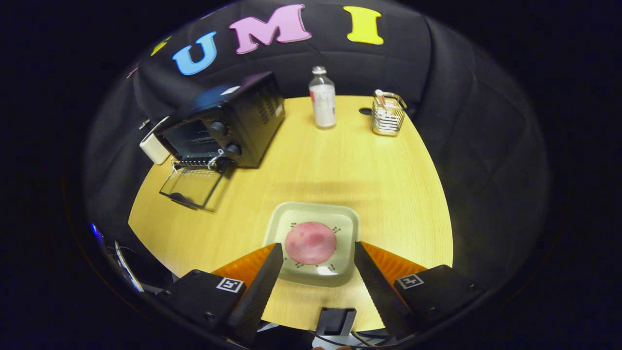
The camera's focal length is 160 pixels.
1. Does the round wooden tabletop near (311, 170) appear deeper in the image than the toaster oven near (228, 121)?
yep
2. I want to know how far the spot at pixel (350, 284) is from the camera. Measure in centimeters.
~19.9 cm
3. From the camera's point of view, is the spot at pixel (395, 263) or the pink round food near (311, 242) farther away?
the pink round food near (311, 242)
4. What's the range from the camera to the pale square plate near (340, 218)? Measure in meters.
~0.269 m
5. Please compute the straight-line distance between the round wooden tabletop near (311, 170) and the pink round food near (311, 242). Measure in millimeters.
~173 mm
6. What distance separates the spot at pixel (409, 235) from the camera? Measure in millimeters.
~228 mm
